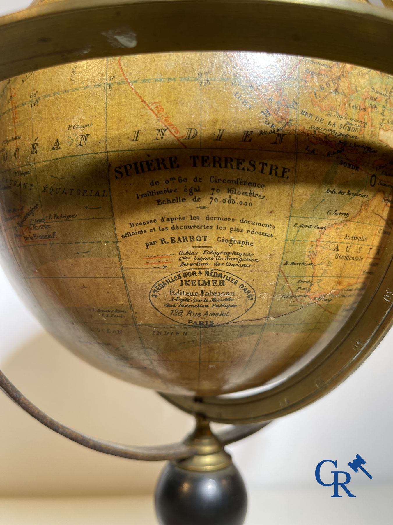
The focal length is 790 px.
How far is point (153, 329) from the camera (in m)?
0.25
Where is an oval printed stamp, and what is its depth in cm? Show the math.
Pixel: (202, 297)
Opposite edges: (149, 296), (254, 297)
Size in the image = sqrt((254 - 149)^2 + (297 - 296)^2) = 105 px
Physical size ≈ 3.3 cm
Depth = focal length * physical size / size in the image = 790 * 3.3 / 105 = 24.8 cm
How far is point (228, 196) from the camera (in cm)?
23.4
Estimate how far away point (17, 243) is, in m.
0.26
